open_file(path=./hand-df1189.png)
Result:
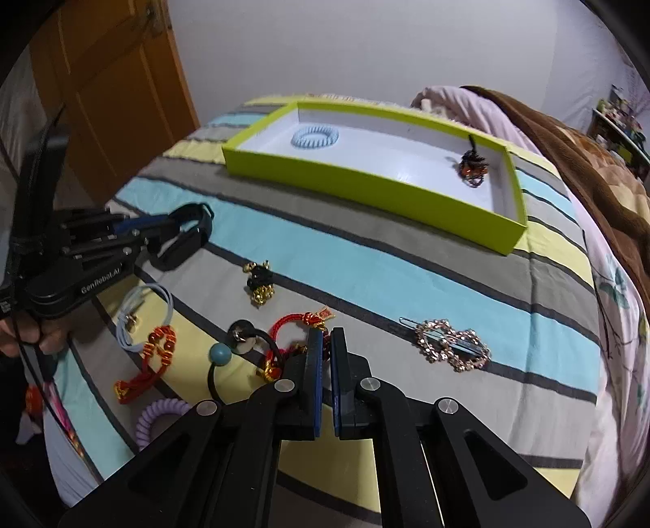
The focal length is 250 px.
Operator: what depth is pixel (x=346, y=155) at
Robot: 24.2 cm
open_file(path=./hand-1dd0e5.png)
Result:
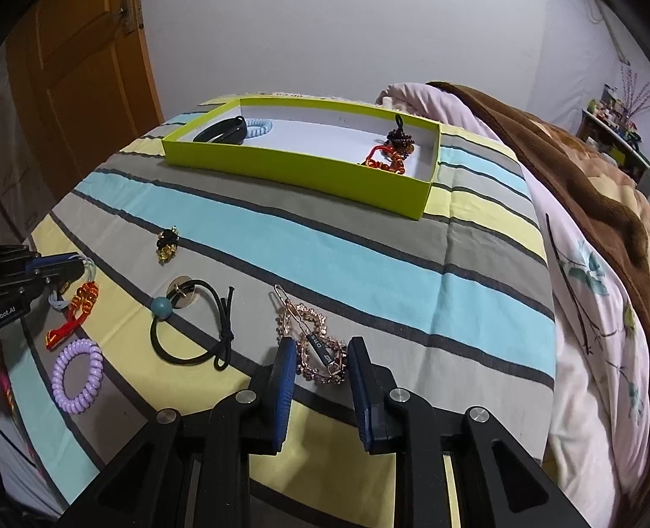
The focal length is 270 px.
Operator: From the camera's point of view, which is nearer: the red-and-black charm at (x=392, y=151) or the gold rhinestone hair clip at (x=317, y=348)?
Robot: the gold rhinestone hair clip
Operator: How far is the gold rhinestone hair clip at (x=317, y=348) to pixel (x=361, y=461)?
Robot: 5.9 cm
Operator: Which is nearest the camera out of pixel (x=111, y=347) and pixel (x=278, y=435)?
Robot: pixel (x=278, y=435)
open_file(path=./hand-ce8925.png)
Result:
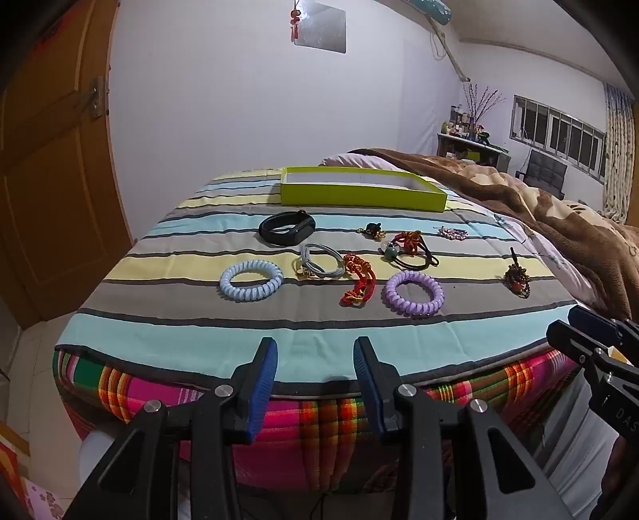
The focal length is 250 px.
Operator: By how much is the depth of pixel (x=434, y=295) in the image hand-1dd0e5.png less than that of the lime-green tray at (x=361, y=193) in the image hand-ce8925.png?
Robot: 20.4 cm
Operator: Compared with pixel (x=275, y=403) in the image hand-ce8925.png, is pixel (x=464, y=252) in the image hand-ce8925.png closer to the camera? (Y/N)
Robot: N
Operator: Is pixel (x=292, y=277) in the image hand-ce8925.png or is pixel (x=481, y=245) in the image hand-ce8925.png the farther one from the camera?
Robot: pixel (x=481, y=245) in the image hand-ce8925.png
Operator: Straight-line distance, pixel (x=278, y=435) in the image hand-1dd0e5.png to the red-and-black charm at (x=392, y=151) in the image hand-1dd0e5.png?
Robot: 25.3 cm
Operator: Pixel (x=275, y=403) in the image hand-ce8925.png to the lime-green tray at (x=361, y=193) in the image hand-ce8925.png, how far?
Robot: 31.6 cm
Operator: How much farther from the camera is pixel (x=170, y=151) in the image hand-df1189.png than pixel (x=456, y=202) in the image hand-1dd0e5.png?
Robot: 10.6 cm
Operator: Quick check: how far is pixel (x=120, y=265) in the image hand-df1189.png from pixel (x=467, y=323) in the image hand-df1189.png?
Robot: 22.9 cm
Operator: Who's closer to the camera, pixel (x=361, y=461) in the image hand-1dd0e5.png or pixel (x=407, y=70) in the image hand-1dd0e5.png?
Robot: pixel (x=361, y=461) in the image hand-1dd0e5.png
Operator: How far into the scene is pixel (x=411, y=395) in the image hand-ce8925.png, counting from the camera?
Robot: 7.3 cm
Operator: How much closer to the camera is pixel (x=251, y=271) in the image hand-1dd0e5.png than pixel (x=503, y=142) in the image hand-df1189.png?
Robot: 10.9 cm
